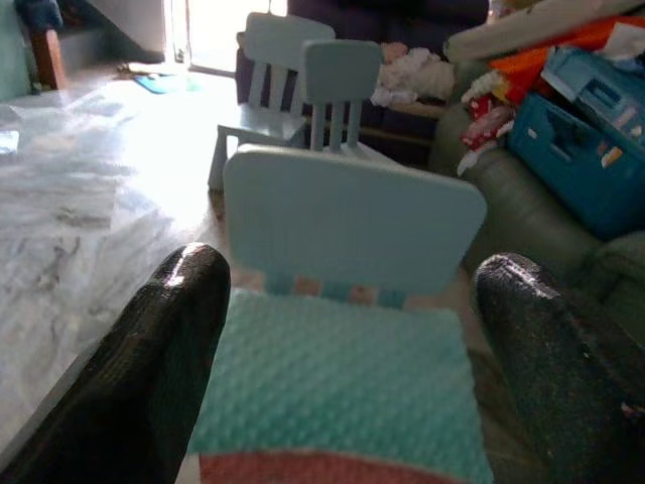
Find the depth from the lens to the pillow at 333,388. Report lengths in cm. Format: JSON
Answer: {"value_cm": 48.8}
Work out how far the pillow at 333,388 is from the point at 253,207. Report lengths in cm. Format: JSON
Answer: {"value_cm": 26.8}
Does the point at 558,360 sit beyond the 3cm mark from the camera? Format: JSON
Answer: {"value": true}
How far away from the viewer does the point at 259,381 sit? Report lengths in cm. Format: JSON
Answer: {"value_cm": 48.8}
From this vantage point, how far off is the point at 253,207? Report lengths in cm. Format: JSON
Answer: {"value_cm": 58.3}
